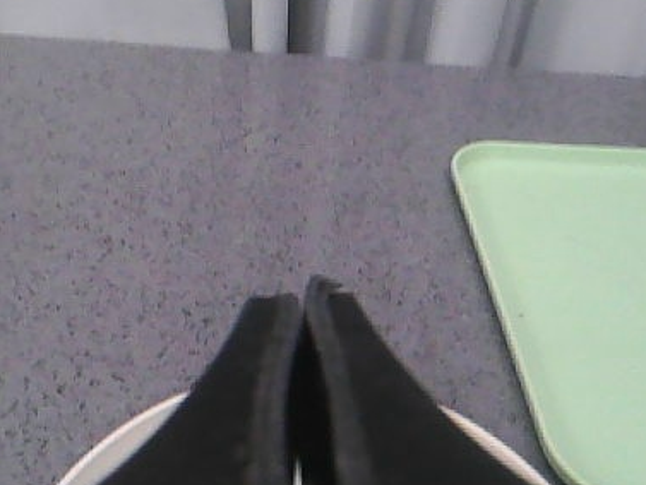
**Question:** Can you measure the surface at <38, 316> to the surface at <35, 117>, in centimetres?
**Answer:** 18.6

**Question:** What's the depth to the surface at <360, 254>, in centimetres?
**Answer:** 45.5

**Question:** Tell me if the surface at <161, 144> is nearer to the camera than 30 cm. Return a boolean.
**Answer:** false

